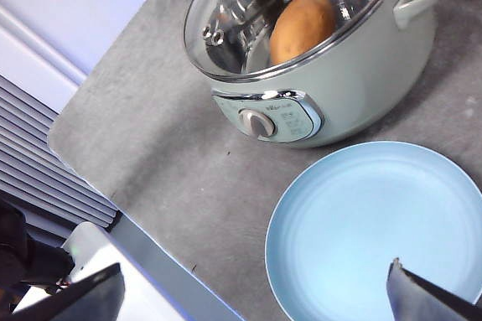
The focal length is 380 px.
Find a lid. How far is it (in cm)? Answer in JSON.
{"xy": [238, 39], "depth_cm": 42.1}
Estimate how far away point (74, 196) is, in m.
1.589
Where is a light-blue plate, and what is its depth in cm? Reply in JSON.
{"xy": [374, 203], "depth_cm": 37.2}
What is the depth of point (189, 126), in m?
0.571
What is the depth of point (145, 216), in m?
0.535
